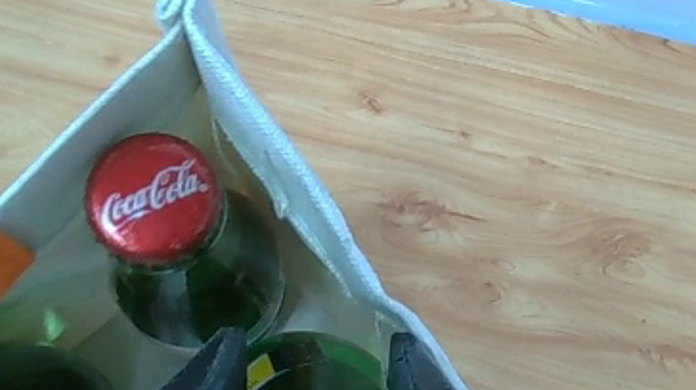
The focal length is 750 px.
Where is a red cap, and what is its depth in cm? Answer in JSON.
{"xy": [152, 190], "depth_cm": 14.4}
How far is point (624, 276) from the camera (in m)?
0.416
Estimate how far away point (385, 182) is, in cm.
41.8
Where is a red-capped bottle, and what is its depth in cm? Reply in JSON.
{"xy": [190, 243], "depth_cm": 14.6}
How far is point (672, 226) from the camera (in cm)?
42.7
